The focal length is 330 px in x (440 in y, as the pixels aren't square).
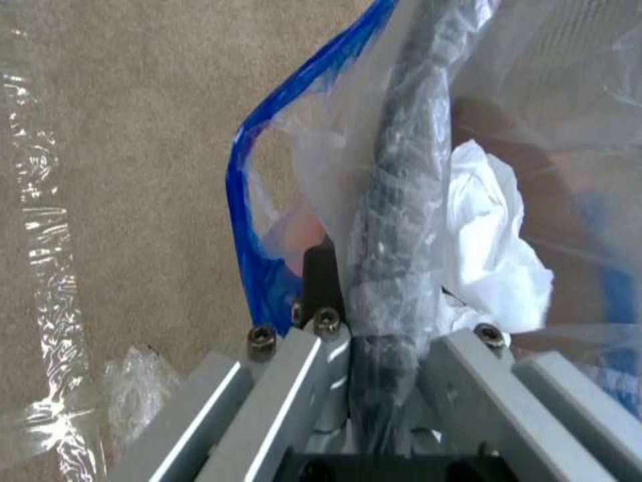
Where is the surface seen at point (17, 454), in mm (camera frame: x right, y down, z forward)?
(-326, 173, 350)

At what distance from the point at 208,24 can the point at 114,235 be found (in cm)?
26.2

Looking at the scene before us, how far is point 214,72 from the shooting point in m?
0.47

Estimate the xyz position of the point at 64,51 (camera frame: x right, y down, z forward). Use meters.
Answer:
(-0.328, -0.183, 0.414)

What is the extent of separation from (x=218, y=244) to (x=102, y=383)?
7.13 inches

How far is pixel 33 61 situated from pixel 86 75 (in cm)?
5.6

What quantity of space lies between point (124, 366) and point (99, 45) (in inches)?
12.44

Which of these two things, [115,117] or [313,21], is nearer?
[115,117]

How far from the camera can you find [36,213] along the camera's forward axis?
0.39 metres

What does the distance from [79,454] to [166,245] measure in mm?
200

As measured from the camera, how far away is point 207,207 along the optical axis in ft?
1.45

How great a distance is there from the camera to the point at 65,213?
0.40 m

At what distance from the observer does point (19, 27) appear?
1.313ft

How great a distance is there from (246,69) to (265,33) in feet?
0.19

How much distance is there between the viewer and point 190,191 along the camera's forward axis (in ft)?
1.44

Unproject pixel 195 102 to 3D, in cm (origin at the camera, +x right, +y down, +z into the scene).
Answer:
(-17.5, -14.6, 45.8)

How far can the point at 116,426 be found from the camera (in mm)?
357

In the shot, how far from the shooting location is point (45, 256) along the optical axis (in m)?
0.38

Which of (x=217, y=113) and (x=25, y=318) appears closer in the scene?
(x=25, y=318)

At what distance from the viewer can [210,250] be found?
17.14 inches

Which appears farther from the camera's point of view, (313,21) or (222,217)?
(313,21)
